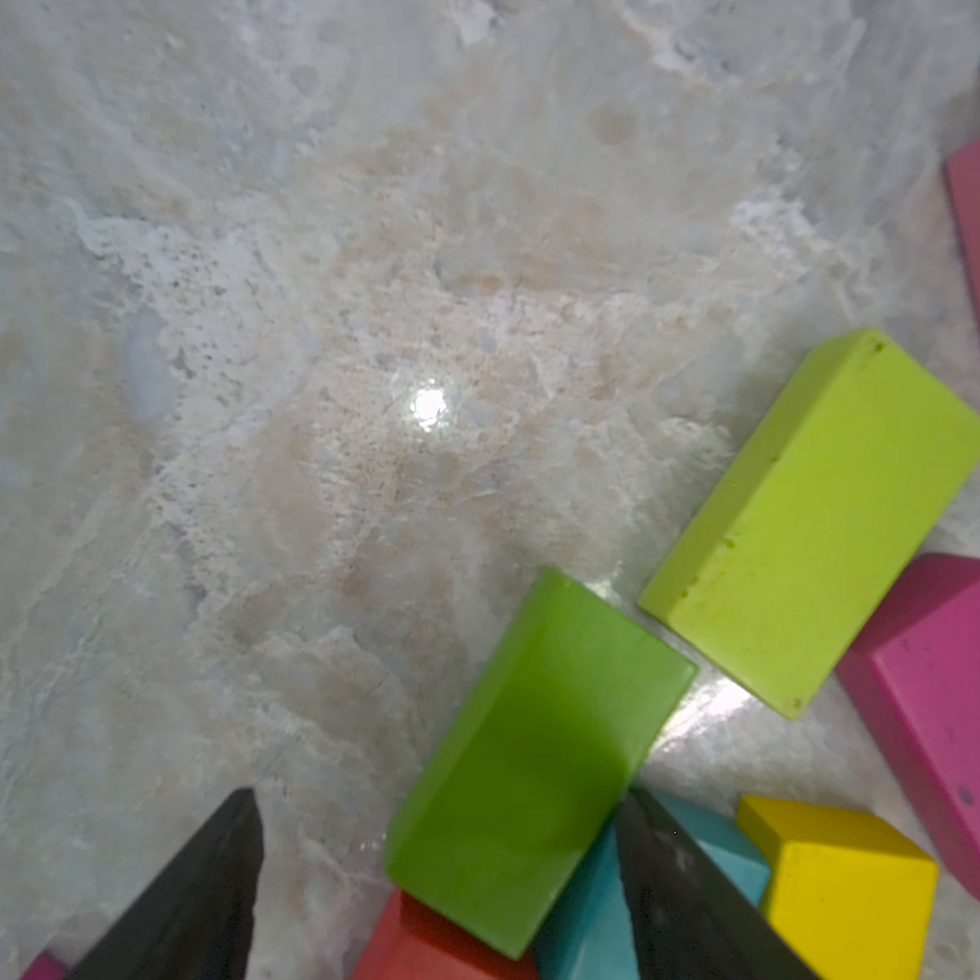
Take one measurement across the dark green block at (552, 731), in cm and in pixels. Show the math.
Physical span: about 6.1 cm
Opposite edges: (440, 913), (625, 616)
Apparent span = sqrt((625 - 440)^2 + (913 - 616)^2) = 350 px
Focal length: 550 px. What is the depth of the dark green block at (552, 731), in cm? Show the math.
Distance = focal length * physical span / apparent span = 550 * 6.1 / 350 = 9.6 cm
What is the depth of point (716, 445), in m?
0.109
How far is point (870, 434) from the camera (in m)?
0.097
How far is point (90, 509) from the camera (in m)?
0.108
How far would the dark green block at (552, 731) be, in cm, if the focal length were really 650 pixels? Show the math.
Distance = focal length * physical span / apparent span = 650 * 6.1 / 350 = 11.3 cm
